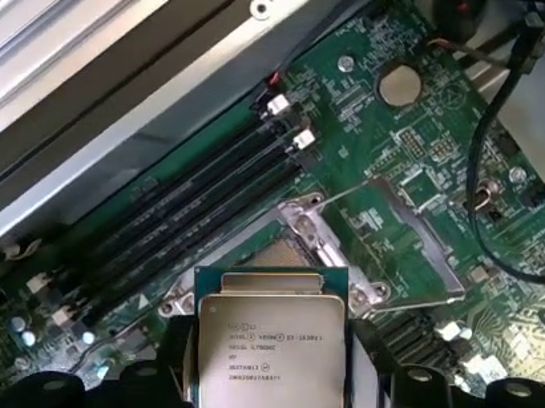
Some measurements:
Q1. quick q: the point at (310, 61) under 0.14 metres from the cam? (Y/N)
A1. N

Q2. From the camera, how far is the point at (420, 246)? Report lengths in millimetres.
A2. 271 millimetres

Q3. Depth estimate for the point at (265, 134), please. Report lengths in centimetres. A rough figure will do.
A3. 26 centimetres

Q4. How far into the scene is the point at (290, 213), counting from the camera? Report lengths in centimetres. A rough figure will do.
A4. 27 centimetres

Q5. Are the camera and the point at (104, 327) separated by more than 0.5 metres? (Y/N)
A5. N

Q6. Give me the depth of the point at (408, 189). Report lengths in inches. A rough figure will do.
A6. 11 inches

